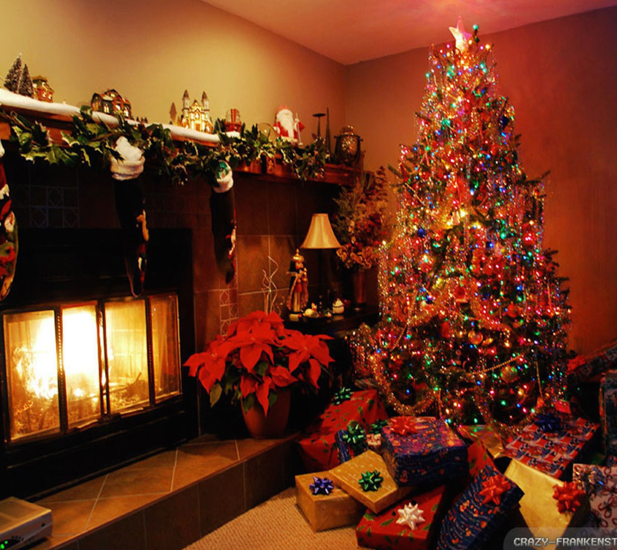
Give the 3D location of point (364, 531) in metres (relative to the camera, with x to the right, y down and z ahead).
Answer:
(0.22, 1.02, 2.23)

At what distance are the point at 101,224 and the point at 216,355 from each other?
2.61ft

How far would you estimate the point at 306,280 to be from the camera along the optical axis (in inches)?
140

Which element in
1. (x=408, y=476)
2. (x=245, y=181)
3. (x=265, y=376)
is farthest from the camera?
(x=245, y=181)

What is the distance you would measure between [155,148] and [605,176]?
265 centimetres

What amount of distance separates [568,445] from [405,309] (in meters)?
1.00

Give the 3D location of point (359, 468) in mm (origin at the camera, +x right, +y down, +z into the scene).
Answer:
(225, 846, 2455)

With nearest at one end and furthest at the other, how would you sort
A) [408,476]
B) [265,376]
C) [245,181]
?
1. [408,476]
2. [265,376]
3. [245,181]

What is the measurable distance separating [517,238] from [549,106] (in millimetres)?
1225

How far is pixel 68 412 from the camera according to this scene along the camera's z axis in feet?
8.00

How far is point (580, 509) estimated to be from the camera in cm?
202

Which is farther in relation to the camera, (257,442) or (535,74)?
(535,74)

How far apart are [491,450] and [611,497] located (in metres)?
0.53

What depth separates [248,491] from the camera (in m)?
2.61

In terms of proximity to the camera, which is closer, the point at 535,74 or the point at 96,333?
the point at 96,333

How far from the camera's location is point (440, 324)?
9.65 feet

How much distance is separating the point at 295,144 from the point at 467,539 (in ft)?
7.35

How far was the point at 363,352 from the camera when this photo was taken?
3.15 m

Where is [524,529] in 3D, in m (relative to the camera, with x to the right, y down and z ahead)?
(0.80, 0.95, 2.09)

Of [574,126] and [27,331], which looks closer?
[27,331]

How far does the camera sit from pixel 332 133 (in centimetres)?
418

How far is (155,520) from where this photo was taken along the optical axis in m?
2.20

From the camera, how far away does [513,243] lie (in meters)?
2.81
